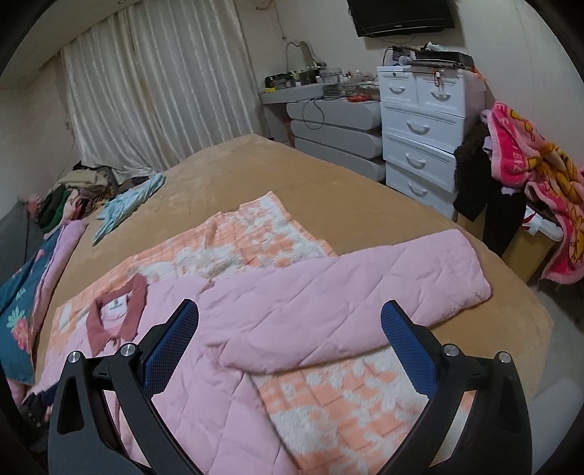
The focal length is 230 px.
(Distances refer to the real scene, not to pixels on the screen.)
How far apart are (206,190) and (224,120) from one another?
199.4cm

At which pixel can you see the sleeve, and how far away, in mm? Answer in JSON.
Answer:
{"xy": [365, 292], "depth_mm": 300}

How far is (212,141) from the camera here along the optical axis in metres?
2.419

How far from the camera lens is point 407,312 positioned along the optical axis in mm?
264

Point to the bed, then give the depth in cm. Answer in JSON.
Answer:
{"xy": [292, 172], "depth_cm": 75.4}

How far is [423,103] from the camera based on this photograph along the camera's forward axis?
814 millimetres

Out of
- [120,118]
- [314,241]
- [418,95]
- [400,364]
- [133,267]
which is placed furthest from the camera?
[120,118]

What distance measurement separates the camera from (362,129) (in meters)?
1.253

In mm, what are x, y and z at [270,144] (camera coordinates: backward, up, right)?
(-1139, 515, -104)

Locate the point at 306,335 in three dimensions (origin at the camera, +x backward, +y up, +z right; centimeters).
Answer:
(-26.7, -12.2, 2.1)

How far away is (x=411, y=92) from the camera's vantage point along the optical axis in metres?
0.838

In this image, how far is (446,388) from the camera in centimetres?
4.5

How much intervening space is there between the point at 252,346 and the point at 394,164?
1366 mm

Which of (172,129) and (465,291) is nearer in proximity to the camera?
(465,291)

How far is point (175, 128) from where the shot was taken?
2.126 meters

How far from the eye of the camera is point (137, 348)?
0.208 ft

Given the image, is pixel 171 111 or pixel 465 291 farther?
pixel 171 111

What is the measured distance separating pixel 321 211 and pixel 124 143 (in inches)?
103.09

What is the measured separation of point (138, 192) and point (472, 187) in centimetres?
162.7

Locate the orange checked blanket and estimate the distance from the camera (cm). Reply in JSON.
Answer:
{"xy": [339, 406], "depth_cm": 21.6}
